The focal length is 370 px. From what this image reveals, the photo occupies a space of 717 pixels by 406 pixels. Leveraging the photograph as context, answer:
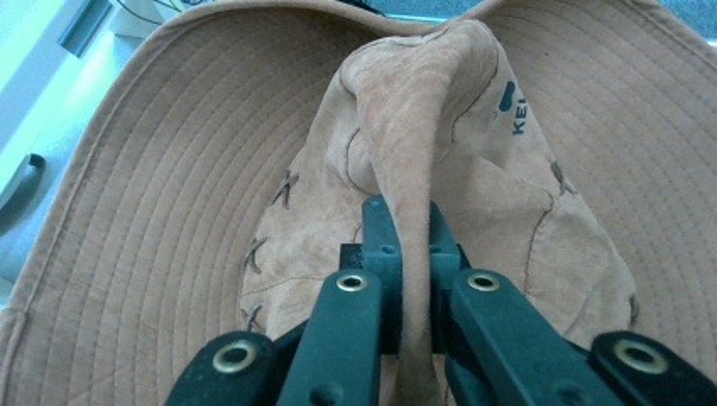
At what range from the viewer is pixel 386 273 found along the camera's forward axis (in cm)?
8.6

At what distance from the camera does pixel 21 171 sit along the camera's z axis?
1493 millimetres

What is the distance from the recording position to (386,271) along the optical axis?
3.37 inches

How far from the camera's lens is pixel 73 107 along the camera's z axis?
158.3 centimetres

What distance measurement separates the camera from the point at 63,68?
1.096 m

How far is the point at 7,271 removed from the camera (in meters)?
1.379

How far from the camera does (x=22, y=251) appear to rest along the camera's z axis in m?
1.395
